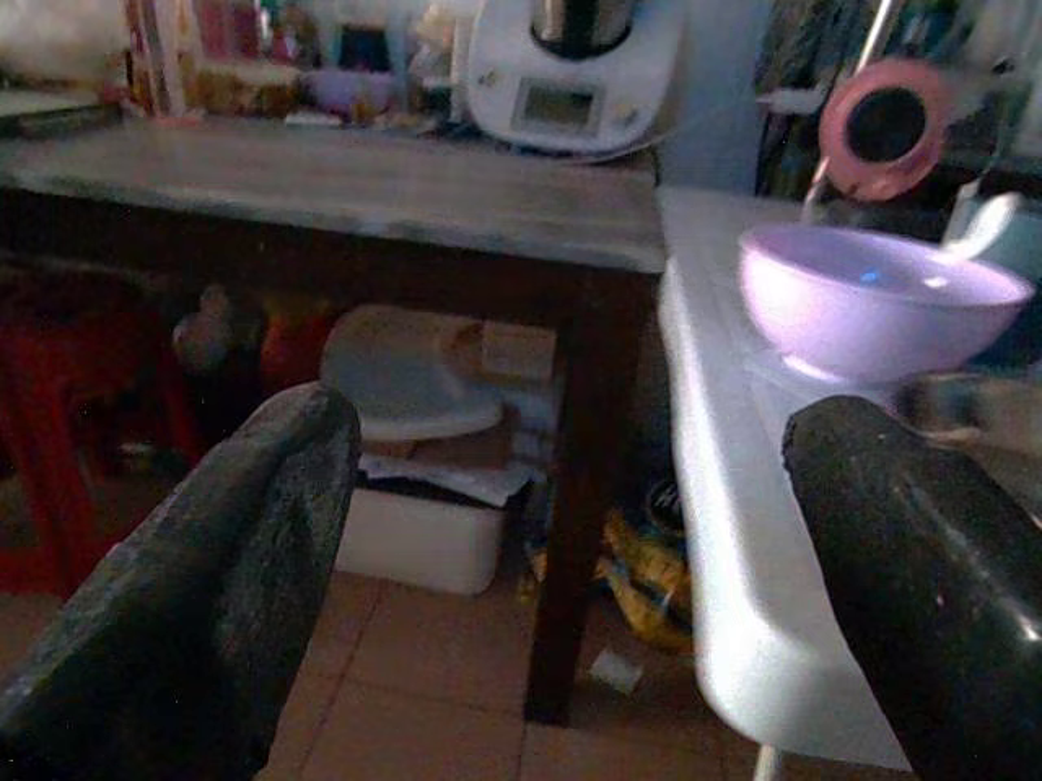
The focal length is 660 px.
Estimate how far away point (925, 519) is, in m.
0.07
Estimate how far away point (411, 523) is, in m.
0.99
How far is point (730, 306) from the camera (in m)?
0.43
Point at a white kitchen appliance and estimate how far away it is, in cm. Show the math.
Position in the image: (588, 104)
Endpoints: (468, 77), (671, 77)
Apparent size = 671 - 468 = 203 px
True size: about 26.7 cm
Distance = focal length * true size / apparent size = 660 * 26.7 / 203 = 86.8 cm
